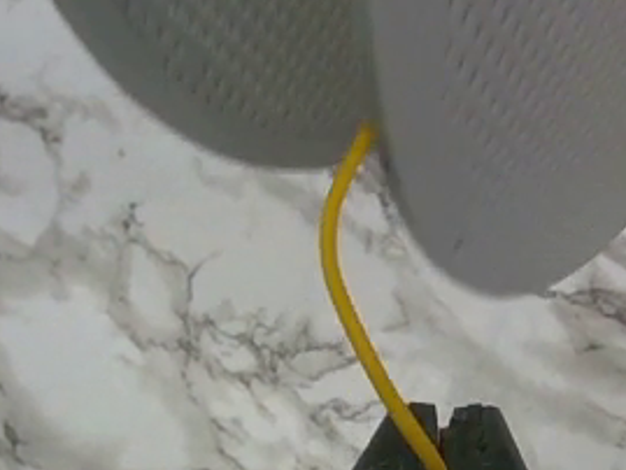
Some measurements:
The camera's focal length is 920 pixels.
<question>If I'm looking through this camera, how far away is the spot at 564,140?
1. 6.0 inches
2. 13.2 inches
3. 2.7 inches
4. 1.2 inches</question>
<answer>1</answer>
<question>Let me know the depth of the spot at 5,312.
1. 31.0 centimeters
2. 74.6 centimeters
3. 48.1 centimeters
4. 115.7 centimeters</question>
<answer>3</answer>
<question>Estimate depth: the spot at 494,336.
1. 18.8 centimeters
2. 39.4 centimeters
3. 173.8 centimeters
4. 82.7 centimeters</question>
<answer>2</answer>
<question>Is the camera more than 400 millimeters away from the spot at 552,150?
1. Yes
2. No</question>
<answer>2</answer>
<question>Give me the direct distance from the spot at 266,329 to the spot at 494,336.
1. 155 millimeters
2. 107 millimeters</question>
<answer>2</answer>
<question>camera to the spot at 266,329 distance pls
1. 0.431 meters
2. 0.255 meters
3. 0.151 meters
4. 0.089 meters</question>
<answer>1</answer>
